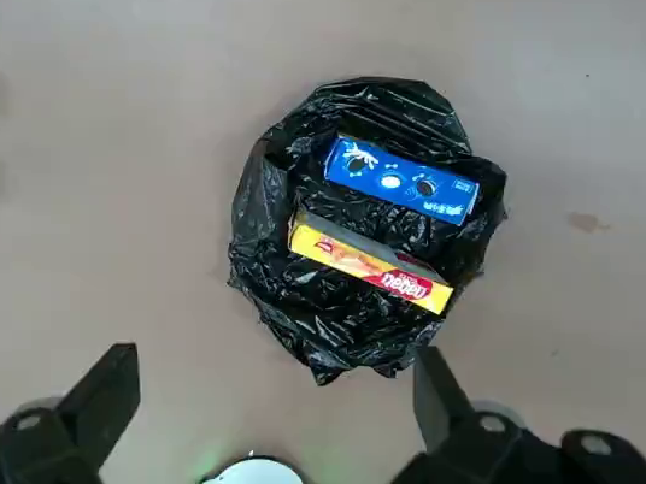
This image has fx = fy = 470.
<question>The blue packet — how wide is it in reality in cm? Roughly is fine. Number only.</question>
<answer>5</answer>
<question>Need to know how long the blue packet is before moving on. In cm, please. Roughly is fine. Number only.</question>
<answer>18</answer>
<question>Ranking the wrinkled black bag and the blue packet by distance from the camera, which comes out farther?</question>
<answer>wrinkled black bag</answer>
